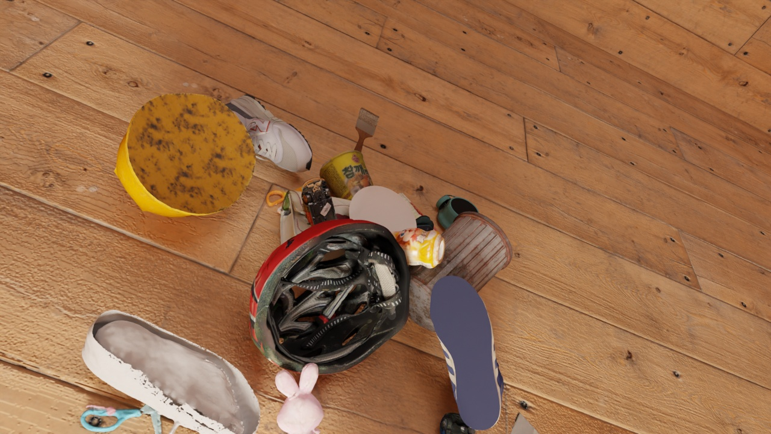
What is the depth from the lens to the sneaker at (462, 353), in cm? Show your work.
Edge pixels: (447, 275), (491, 427)
Physical size across the line of sight ≈ 25.6 cm
Size in the image = sqrt((491 - 447)^2 + (427 - 275)^2) = 158 px
Focal length ≈ 550 px
Distance = focal length * physical size / size in the image = 550 * 25.6 / 158 = 89.1 cm
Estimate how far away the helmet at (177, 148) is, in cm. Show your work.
Edge pixels: (117, 157), (255, 157)
Physical size across the line of sight ≈ 23.3 cm
Size in the image = 255 - 117 = 138 px
Distance = focal length * physical size / size in the image = 550 * 23.3 / 138 = 92.9 cm
